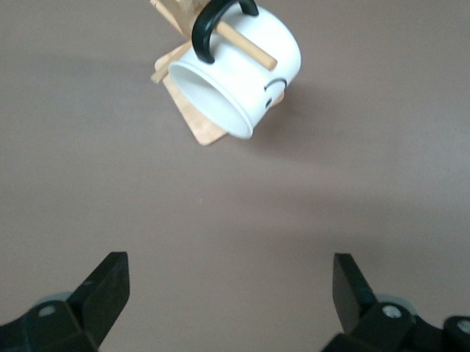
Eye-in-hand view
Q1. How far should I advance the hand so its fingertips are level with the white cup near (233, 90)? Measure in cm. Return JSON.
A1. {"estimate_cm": 11.7}

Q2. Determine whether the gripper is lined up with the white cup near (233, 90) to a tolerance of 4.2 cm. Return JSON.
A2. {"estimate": false}

